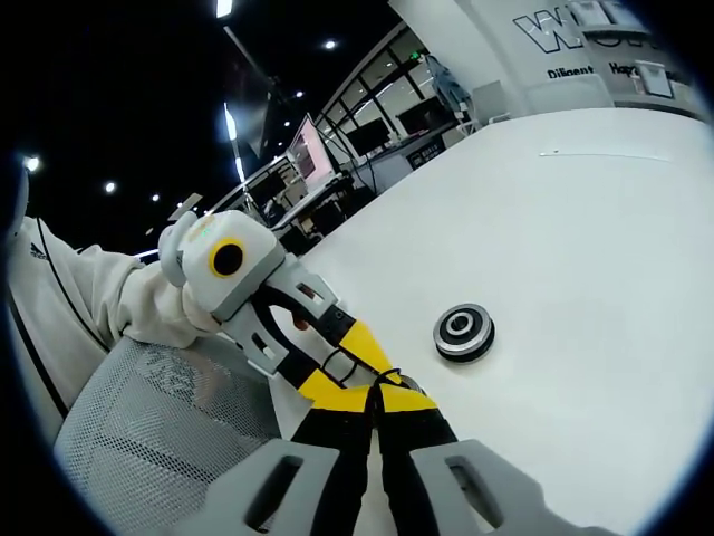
Input: Tell me how far into the scene the spot at x=173, y=266 sits, measured from the camera.
Output: 12.7 cm
Input: what is distance of the spot at x=415, y=120 to the camera
Output: 276.2 cm
Input: how far is it the spot at x=173, y=266 to the spot at x=214, y=345
Output: 20.0 cm
Input: Tell which is farther away: the spot at x=238, y=202 or the spot at x=204, y=304.
Output: the spot at x=238, y=202
